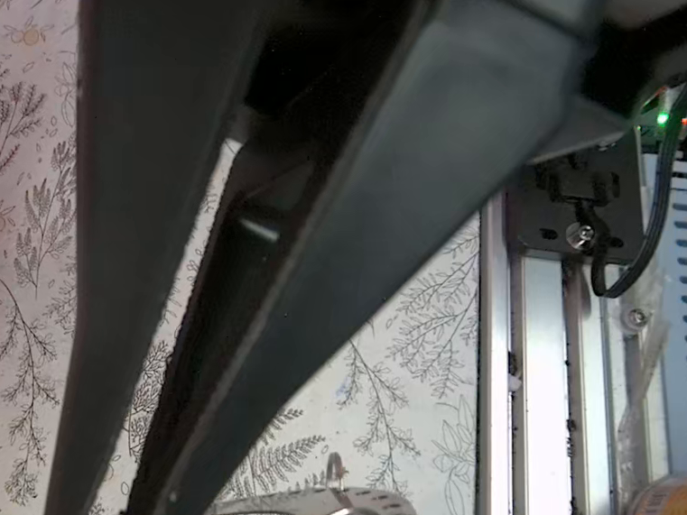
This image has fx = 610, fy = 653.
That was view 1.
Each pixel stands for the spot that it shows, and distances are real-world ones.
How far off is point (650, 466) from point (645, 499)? 2.3 cm
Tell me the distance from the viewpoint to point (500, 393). 38.1 cm
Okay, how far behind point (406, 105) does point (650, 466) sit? 31.2 cm
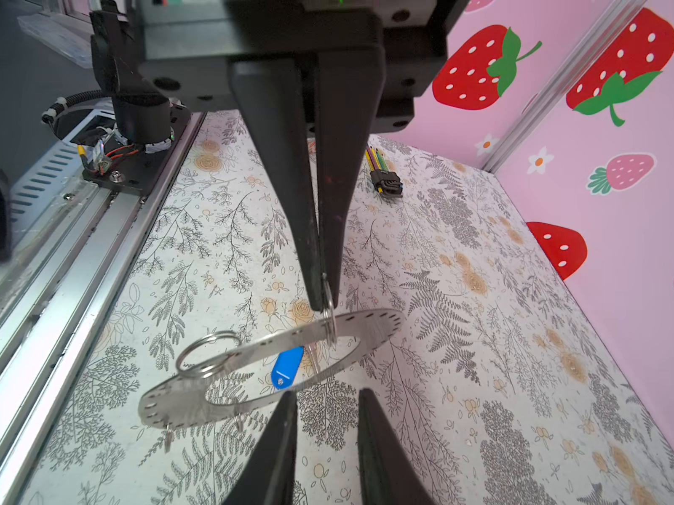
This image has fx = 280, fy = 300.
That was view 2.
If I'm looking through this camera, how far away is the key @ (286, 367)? 27.8 cm
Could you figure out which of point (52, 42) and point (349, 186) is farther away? Point (52, 42)
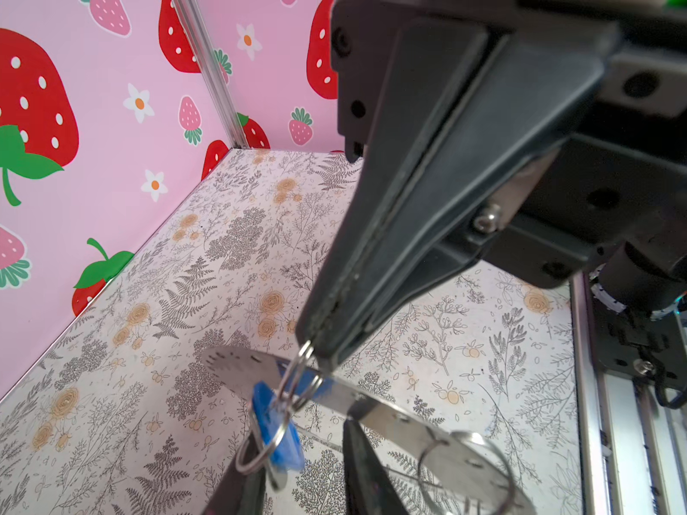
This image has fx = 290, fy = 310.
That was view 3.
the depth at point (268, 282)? 45.6 cm
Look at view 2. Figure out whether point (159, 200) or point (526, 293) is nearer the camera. Point (159, 200)
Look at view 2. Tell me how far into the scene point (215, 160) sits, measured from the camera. 42.1 cm
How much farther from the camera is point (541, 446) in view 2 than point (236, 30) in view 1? 27.2 cm
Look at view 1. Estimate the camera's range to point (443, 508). 34.8 cm
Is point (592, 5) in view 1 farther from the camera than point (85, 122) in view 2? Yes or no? No
